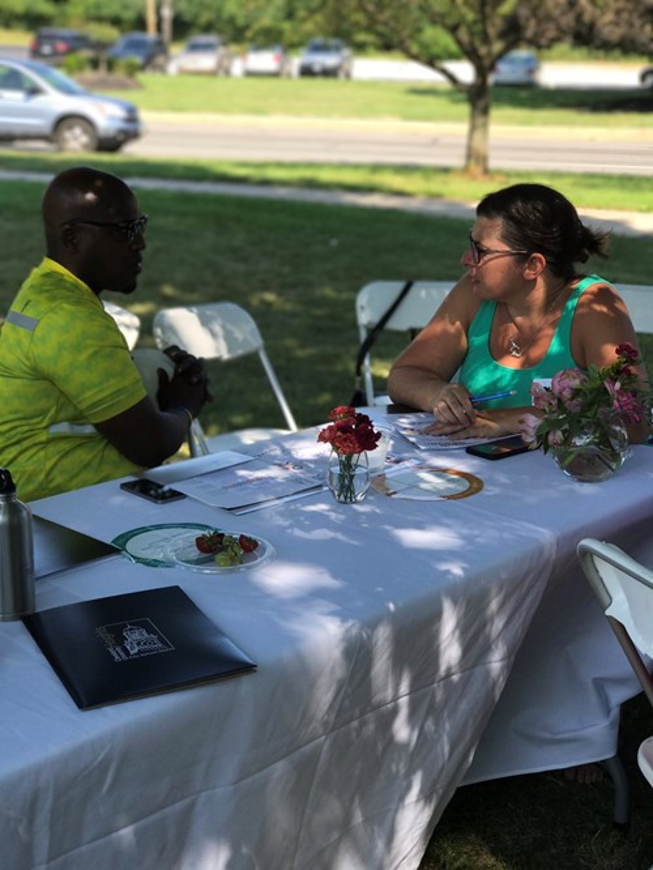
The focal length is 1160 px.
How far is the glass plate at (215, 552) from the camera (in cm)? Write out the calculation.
Edges: (169, 552), (274, 552)
True size ≈ 20.5 cm
Size in the image = 274 − 169 = 105 px
Distance = focal length × true size / size in the image = 1160 × 20.5 / 105 = 226.5 cm
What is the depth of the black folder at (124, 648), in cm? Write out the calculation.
Edges: (22, 620), (254, 670)
True size ≈ 38.8 cm
Size in the image = √((254 − 22)² + (670 − 620)²) = 237 px
Distance = focal length × true size / size in the image = 1160 × 38.8 / 237 = 189.9 cm
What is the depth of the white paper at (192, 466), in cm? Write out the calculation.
Edges: (152, 481), (243, 453)
True size ≈ 24.0 cm
Size in the image = √((243 − 152)² + (481 − 453)²) = 95 px
Distance = focal length × true size / size in the image = 1160 × 24.0 / 95 = 293.1 cm
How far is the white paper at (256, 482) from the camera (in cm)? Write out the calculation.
Edges: (173, 487), (322, 481)
True size ≈ 36.0 cm
Size in the image = √((322 − 173)² + (487 − 481)²) = 149 px
Distance = focal length × true size / size in the image = 1160 × 36.0 / 149 = 280.3 cm
